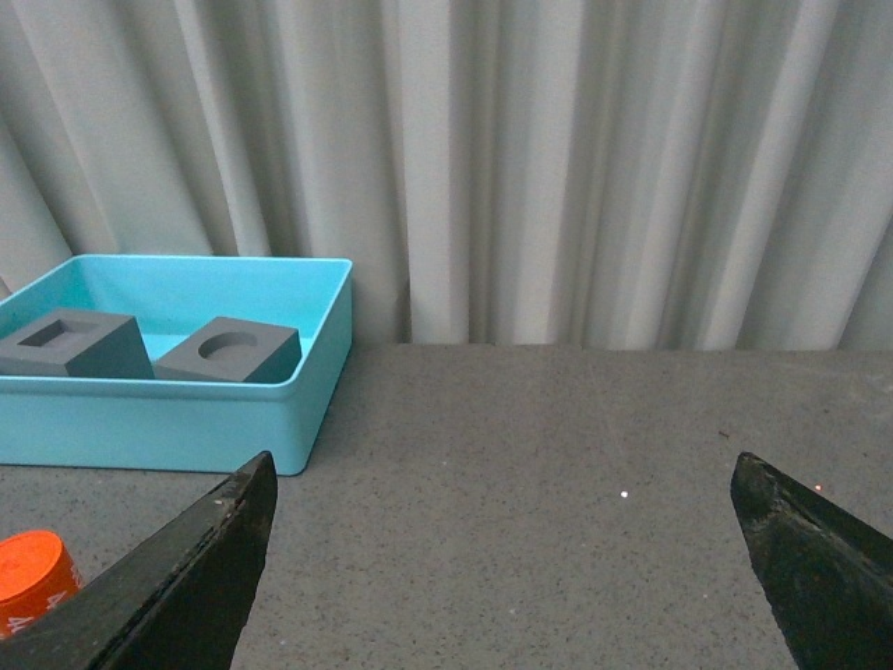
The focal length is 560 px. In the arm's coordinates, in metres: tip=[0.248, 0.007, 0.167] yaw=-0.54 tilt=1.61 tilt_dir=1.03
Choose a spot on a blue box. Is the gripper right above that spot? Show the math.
Blue box: pixel (225, 422)
Where the gripper would land: below the image
Offset right in the image: about -0.186 m
Offset up in the image: about 0.273 m
Image right, in the arm's axes = (cos(yaw), sin(yaw)) = (cos(-0.54), sin(-0.54)) = (0.858, -0.514)
Image up, in the arm's axes = (-sin(yaw), cos(yaw)) = (0.514, 0.858)
Move = offset right * image right + offset up * image up = -0.186 * (0.858, -0.514) + 0.273 * (0.514, 0.858) = (-0.019, 0.330) m
New position = tip + move = (0.248, 0.007) + (-0.019, 0.330) = (0.229, 0.337) m
Distance to move = sqrt((-0.019)^2 + 0.330^2) = 0.331 m
Lined up (within 0.02 m)? 0.331 >= 0.02, so no
